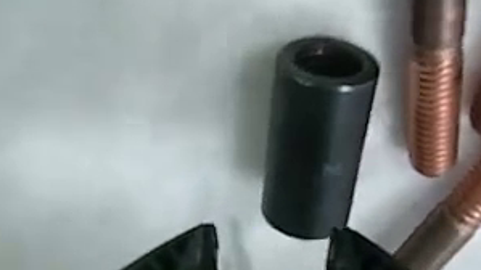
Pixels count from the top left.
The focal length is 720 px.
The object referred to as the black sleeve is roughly 4 cm long.
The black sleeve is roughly 2 cm across.
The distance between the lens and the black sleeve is 13 cm.
